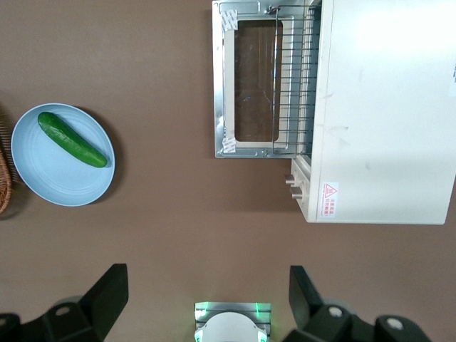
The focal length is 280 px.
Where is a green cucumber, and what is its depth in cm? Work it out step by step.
Position in the image: (64, 135)
Opposite edges: (39, 114), (100, 166)
Apparent size = √((100 − 39)² + (166 − 114)²) = 80 px
Real size ≈ 15.9 cm
Distance from the camera = focal length × real size ÷ apparent size = 280 × 15.9 ÷ 80 = 55.6 cm
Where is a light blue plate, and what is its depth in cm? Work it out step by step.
Position in the image: (67, 182)
Opposite edges: (23, 115), (102, 194)
Apparent size = √((102 − 23)² + (194 − 115)²) = 112 px
Real size ≈ 22.5 cm
Distance from the camera = focal length × real size ÷ apparent size = 280 × 22.5 ÷ 112 = 56.2 cm
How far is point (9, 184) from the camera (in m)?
0.61
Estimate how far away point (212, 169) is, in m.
0.61
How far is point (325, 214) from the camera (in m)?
0.41
